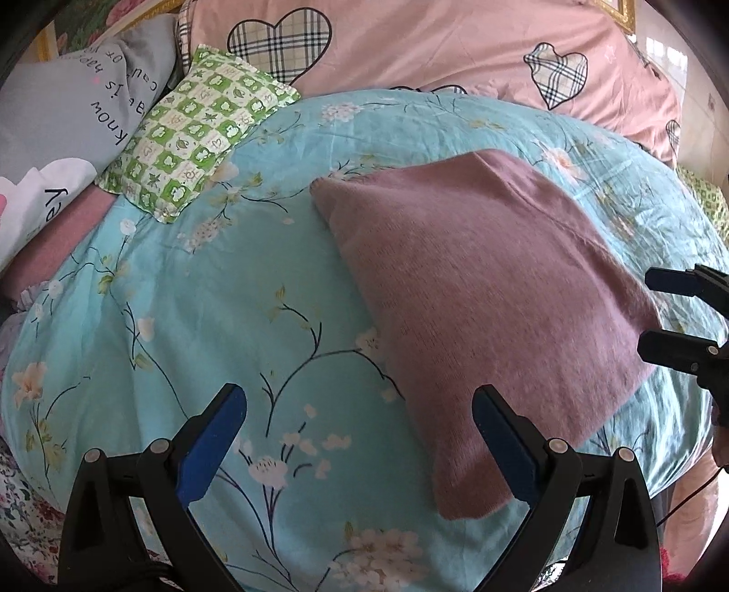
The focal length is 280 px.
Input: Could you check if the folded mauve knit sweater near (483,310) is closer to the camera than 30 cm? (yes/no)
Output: Yes.
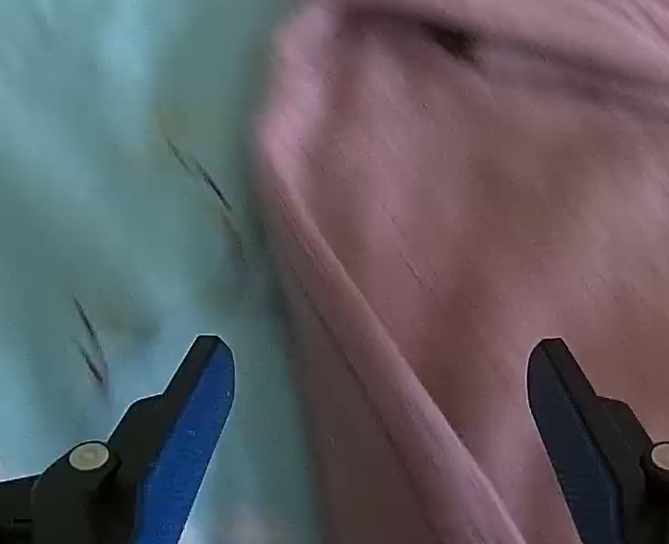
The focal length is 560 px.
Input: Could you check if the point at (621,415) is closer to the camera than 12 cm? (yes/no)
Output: Yes.
